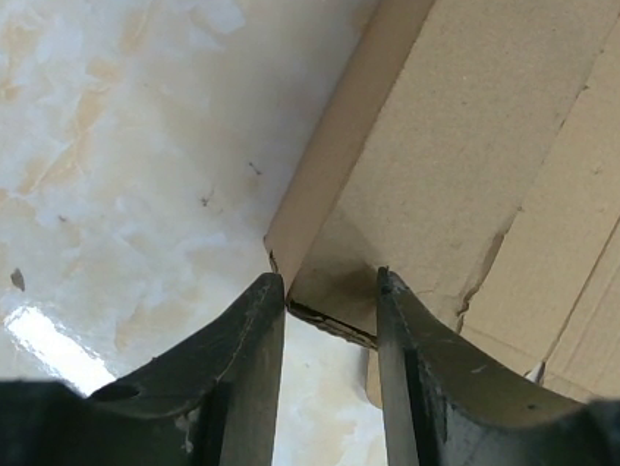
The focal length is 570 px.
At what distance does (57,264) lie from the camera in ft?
0.735

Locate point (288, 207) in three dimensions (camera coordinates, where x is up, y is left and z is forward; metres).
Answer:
(0.010, 0.008, 0.212)

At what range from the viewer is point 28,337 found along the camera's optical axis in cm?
22.7

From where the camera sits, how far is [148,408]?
70 mm

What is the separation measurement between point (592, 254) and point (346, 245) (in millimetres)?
160

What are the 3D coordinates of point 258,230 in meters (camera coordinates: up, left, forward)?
(0.001, 0.021, 0.233)

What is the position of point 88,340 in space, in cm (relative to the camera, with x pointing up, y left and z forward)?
(-4.3, 8.8, 23.1)

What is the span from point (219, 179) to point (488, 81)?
4.61 inches

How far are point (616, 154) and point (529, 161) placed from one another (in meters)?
0.122

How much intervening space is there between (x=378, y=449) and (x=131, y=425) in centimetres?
23.3

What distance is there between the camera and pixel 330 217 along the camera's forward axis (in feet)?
0.476

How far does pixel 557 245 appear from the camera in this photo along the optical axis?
249 mm

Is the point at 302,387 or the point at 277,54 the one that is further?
the point at 302,387

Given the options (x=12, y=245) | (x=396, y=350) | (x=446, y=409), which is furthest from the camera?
(x=12, y=245)

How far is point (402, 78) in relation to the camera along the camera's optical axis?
0.141 meters

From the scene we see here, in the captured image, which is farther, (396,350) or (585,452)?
(396,350)

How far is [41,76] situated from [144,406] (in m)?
0.180

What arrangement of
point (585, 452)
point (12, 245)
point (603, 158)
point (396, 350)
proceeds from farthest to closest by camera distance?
point (603, 158) → point (12, 245) → point (396, 350) → point (585, 452)

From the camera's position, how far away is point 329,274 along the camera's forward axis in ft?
0.484

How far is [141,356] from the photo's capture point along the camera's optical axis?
0.235 metres

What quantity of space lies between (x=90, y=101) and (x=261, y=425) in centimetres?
15.8

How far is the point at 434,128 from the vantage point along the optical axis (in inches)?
5.72

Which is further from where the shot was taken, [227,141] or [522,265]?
[522,265]
